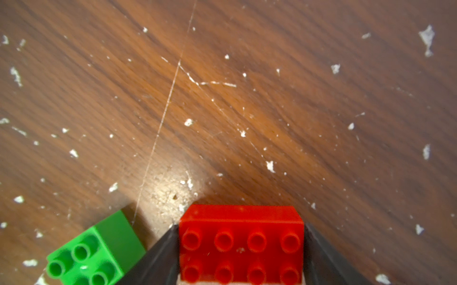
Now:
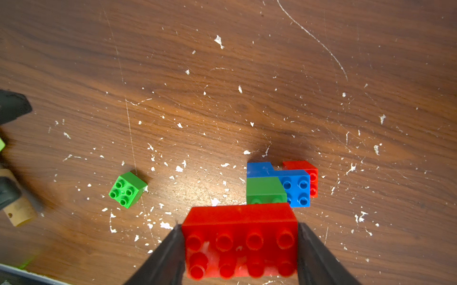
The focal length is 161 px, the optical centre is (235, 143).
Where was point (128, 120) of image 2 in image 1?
[165, 106]
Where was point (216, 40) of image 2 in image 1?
[422, 34]
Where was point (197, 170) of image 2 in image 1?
hidden
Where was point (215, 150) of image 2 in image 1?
hidden
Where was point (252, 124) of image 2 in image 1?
[424, 232]
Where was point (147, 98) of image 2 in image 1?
[227, 81]
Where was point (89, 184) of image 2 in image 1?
[19, 199]
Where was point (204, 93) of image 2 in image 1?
[352, 127]
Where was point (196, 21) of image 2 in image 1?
out of view
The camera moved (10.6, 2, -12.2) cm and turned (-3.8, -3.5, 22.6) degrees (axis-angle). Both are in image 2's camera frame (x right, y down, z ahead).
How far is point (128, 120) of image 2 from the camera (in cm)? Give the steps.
Match in image 1: (165, 106)
Lens distortion: small
Without the rotation = (165, 106) rotated by (3.8, 3.5, -22.6) degrees = (165, 124)
Shift in x = 165 - 128 = 37 px
Pixels from centre = 165 - 235 = -70 px
Depth = (focal length * move right - pixels from centre * move ahead) / shift = (161 * 10.6 - (-70) * (-12.2)) / 37 = (1706.6 - 854) / 37 = 852.6 / 37 = 23.0 cm
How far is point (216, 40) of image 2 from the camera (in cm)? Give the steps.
Match in image 1: (422, 34)
Lens distortion: small, but non-square pixels can throw off triangulation
Depth by eye ≈ 20.3 cm
